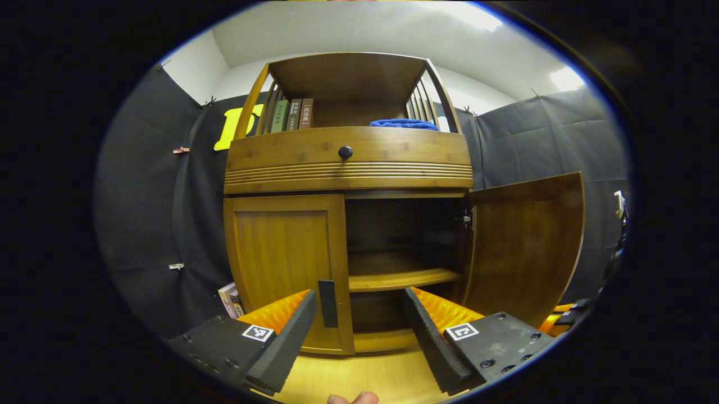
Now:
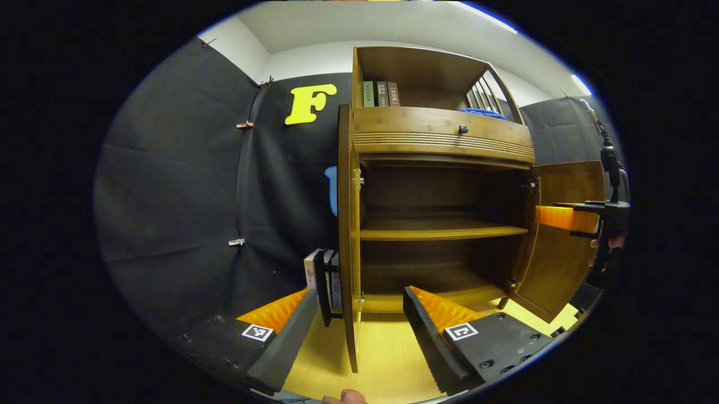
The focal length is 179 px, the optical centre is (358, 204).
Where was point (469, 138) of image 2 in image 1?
[357, 164]
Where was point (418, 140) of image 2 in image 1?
[287, 175]
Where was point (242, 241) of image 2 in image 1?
[181, 266]
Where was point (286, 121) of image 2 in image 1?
[215, 147]
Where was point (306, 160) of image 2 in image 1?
hidden
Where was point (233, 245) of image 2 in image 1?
[174, 269]
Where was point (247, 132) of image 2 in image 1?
[183, 158]
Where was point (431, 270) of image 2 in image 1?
[358, 305]
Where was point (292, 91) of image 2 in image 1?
[226, 113]
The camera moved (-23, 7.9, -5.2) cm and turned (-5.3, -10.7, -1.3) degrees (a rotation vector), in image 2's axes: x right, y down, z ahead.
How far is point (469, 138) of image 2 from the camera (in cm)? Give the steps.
Same point in image 1: (357, 164)
Lens distortion: too large to triangulate
Depth by eye ~ 38.2 cm
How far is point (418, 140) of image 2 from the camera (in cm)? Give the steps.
Same point in image 1: (287, 175)
Lens distortion: too large to triangulate
Depth by eye ~ 40.5 cm
